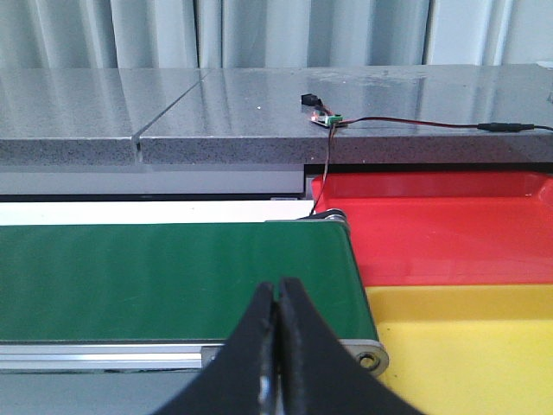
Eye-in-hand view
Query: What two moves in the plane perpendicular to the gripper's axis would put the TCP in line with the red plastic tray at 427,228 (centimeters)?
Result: Right by 18.1 centimeters, then down by 14.8 centimeters
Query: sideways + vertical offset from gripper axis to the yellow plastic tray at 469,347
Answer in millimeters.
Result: Right by 153 millimeters, then down by 163 millimeters
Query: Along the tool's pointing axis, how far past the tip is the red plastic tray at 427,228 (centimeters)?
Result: Roughly 37.9 centimeters
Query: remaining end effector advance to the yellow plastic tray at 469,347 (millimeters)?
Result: Roughly 184 millimeters
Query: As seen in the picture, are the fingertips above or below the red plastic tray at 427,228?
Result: Below
